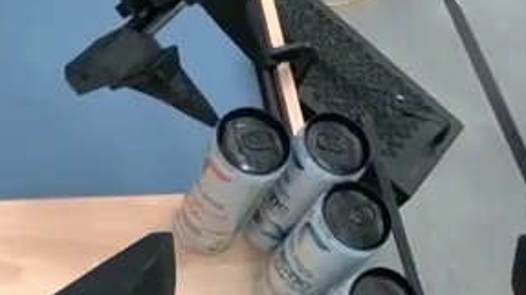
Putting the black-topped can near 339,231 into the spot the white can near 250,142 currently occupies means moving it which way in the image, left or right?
left
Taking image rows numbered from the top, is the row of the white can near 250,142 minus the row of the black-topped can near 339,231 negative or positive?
negative
